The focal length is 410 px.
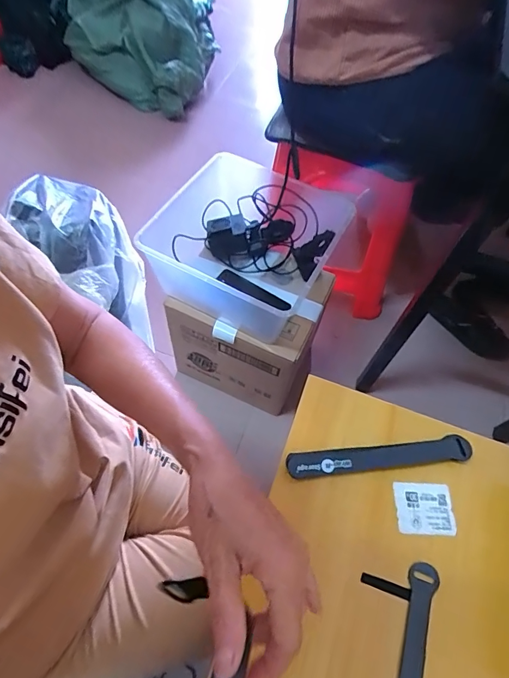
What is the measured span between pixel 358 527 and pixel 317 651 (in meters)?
0.110

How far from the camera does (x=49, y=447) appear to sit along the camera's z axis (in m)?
0.290

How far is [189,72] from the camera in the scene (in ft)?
5.225

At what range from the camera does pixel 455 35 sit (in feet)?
2.045

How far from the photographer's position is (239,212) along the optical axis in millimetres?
870

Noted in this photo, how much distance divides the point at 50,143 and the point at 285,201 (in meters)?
1.597

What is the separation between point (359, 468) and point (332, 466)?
0.096 feet

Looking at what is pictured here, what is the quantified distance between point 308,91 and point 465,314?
711mm

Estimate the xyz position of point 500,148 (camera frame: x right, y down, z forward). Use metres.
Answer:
(0.466, -0.361, 0.769)

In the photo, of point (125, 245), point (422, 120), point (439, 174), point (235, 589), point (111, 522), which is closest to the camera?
point (235, 589)

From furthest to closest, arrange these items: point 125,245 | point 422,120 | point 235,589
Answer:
point 125,245, point 422,120, point 235,589

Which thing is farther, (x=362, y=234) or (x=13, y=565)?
(x=362, y=234)

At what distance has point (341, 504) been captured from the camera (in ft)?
1.349

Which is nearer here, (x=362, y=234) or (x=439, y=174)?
(x=439, y=174)

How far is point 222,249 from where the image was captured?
843mm

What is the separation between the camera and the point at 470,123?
73.7 centimetres

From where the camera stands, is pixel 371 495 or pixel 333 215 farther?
pixel 333 215

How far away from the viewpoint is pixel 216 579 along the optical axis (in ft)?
0.744

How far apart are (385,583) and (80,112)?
214.5 centimetres

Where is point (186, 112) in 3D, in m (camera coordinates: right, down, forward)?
(-0.259, -0.860, 1.540)

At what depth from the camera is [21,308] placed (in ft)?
0.882

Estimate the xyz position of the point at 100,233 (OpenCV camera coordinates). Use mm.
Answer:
(-342, -233, 899)

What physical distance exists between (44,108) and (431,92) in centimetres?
181.3
